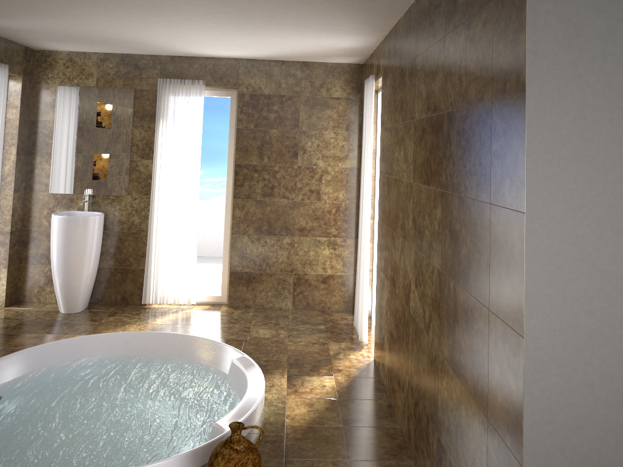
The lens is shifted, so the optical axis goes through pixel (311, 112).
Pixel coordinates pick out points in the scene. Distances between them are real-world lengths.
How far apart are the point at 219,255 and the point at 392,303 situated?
4820 mm

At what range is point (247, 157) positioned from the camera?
5.32 meters

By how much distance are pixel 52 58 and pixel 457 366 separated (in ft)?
15.8

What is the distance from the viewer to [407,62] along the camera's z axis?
3.25m

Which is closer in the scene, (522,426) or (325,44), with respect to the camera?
(522,426)

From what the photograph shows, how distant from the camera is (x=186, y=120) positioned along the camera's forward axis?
17.5ft

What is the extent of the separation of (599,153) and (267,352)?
9.79 feet

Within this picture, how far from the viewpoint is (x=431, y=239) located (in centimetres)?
255

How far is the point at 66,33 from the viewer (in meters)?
4.45

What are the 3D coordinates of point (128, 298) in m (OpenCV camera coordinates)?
(-1.81, 1.84, 5.18)

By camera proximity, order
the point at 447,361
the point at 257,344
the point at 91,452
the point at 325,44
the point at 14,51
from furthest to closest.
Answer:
the point at 14,51, the point at 325,44, the point at 257,344, the point at 91,452, the point at 447,361

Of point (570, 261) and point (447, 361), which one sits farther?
point (447, 361)

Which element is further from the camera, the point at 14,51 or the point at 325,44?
the point at 14,51

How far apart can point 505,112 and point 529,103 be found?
0.50 ft

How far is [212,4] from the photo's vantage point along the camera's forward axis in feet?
11.1

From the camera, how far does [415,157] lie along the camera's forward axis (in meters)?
2.94

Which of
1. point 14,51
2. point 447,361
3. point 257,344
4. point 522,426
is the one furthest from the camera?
point 14,51

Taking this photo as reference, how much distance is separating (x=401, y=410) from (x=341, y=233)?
7.65 ft

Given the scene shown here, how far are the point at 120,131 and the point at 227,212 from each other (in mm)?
1347

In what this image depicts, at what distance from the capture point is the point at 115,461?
8.21ft

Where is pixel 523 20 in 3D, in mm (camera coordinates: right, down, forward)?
(647, -282, 1604)

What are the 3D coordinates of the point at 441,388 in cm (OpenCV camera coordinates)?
(57, 120, 229)

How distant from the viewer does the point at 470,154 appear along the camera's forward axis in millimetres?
2034
